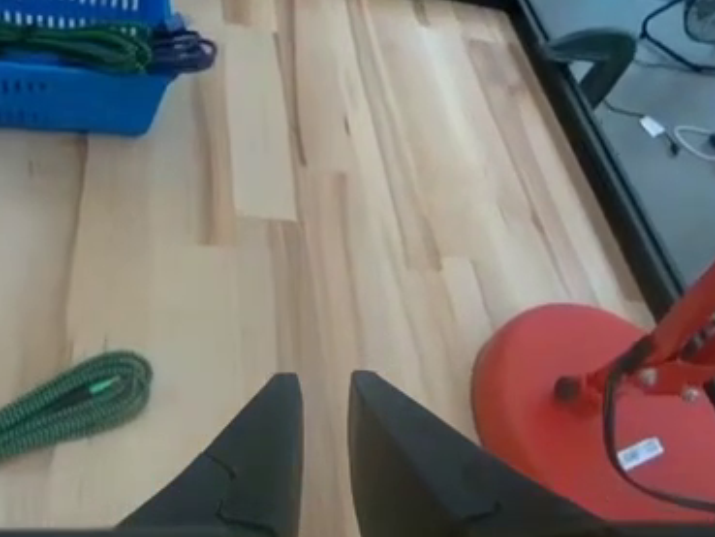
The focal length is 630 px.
the surface at column 512, row 90-the surface at column 250, row 64 closer to camera = The surface at column 250, row 64.
lens-to-surface at column 95, row 454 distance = 27.6 centimeters.
the surface at column 599, row 208 range from camera = 52.2 centimeters.
the surface at column 99, row 371 camera depth = 29.0 centimeters.
range to the surface at column 694, row 175 = 235.2 centimeters.
the surface at column 646, row 380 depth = 32.3 centimeters.
